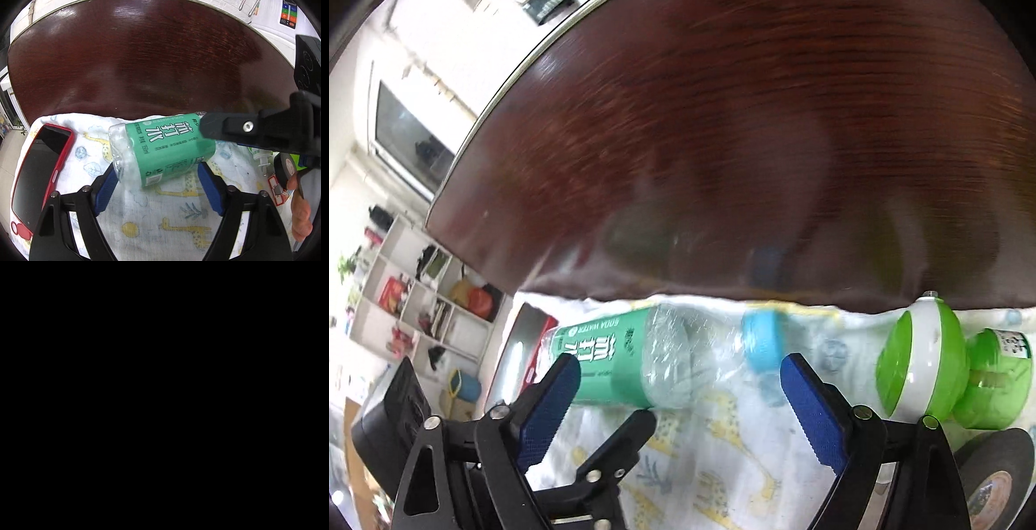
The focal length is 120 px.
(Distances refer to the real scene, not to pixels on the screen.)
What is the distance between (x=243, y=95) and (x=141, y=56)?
0.457 ft

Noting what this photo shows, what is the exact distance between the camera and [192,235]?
0.090 metres

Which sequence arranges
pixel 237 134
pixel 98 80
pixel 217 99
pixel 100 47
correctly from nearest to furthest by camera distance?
pixel 237 134 → pixel 100 47 → pixel 98 80 → pixel 217 99

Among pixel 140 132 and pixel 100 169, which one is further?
pixel 100 169

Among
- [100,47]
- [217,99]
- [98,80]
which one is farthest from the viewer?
[217,99]

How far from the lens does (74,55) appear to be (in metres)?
0.084

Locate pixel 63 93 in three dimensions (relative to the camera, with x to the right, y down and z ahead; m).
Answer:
(-0.123, -0.048, 0.113)

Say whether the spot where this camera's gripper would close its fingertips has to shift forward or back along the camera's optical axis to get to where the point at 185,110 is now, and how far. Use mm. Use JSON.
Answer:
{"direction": "forward", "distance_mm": 21}

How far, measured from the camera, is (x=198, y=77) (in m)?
0.119

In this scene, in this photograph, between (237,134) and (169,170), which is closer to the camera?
(237,134)

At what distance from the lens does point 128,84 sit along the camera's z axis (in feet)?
0.393

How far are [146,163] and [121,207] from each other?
61mm

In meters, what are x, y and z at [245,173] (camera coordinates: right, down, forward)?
(0.128, 0.063, 0.144)

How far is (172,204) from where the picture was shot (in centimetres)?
11.3

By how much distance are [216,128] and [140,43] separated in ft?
0.315

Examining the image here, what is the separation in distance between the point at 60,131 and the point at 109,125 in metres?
0.085

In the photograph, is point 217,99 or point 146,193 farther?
point 217,99

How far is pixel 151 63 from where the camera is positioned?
0.106 m

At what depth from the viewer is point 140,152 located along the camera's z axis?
90mm

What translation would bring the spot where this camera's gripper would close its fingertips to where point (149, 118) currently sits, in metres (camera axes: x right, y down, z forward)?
(-0.014, -0.052, 0.021)

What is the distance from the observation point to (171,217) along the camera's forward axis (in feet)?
0.337

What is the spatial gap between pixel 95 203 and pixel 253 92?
8.41 inches

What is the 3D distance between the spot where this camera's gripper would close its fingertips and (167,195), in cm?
3.6

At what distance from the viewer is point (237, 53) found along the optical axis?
94 millimetres

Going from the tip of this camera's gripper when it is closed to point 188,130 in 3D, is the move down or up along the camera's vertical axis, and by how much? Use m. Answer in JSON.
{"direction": "up", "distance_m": 0.035}

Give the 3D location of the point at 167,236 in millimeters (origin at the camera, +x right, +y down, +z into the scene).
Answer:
(6, 103, 88)

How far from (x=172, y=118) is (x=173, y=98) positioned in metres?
0.034
